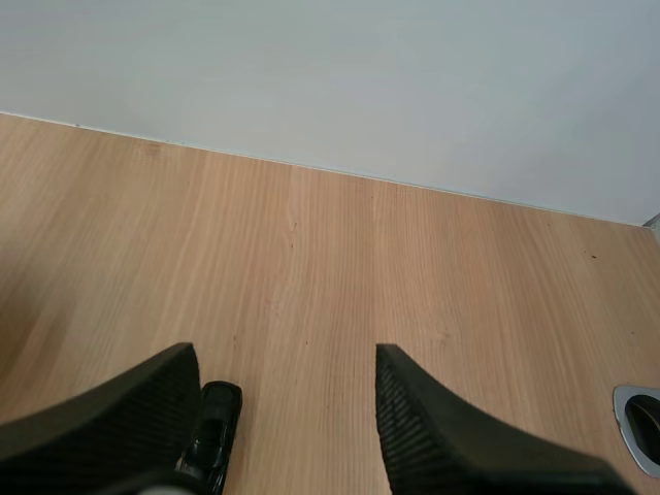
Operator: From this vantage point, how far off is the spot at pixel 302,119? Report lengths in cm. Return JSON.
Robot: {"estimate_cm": 35.4}
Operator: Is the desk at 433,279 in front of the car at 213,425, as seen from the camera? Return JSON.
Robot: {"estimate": false}
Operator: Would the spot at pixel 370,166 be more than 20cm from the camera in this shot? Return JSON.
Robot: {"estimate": true}
